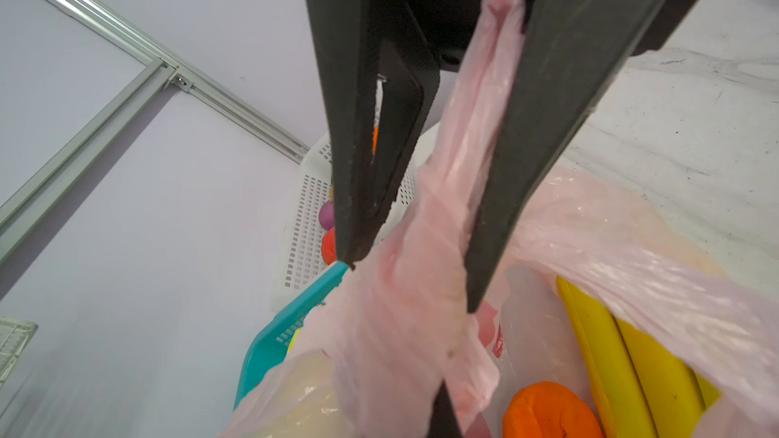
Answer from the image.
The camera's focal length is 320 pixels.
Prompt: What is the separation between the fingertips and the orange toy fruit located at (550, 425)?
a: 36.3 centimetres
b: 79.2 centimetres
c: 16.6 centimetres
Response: c

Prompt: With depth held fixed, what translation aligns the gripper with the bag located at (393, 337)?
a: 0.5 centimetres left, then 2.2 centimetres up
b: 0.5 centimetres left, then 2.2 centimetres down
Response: a

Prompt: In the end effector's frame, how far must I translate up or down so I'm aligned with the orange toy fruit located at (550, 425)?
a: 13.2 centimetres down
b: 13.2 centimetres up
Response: a

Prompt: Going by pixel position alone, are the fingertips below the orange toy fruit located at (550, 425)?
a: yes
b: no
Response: b

